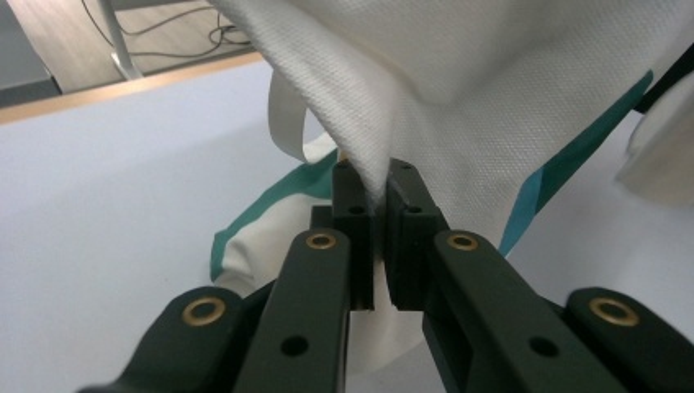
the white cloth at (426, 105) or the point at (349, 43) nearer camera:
point at (349, 43)
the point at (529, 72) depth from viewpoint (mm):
113
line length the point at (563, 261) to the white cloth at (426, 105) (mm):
223
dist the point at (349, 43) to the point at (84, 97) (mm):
414
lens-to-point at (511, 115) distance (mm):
119
